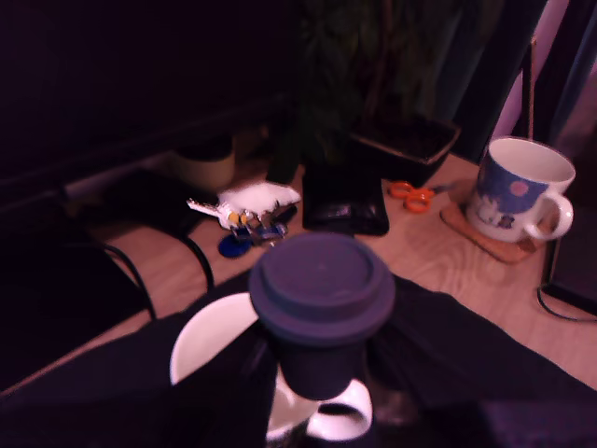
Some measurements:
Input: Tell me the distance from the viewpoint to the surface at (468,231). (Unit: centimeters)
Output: about 44.5 centimeters
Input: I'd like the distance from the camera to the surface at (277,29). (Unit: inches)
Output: about 13.0 inches
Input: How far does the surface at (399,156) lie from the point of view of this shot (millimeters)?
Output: about 482 millimeters
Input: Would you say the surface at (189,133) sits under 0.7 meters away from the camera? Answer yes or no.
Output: yes
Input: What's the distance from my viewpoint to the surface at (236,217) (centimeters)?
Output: about 40.4 centimeters
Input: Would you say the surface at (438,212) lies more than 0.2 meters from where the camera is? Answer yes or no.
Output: yes
